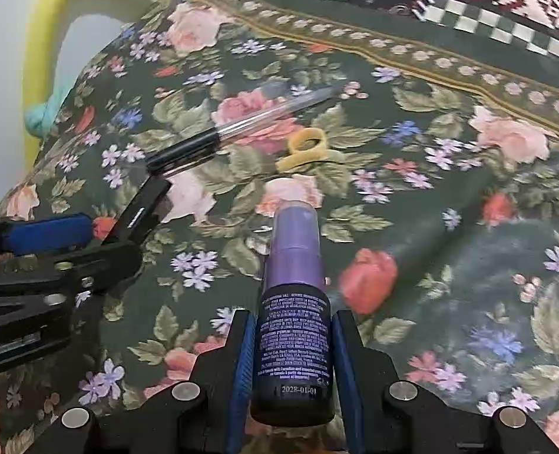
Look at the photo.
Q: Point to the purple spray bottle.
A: column 293, row 304
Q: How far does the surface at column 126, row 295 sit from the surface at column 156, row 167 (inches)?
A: Roughly 3.1 in.
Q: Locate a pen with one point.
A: column 240, row 133
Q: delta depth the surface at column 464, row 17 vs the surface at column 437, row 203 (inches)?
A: Roughly 2.4 in farther from the camera.
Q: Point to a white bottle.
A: There isn't a white bottle in this view.
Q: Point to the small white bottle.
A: I don't see the small white bottle anywhere in the frame.
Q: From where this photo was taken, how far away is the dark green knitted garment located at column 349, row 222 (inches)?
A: No dark green knitted garment in view, so I can't say.
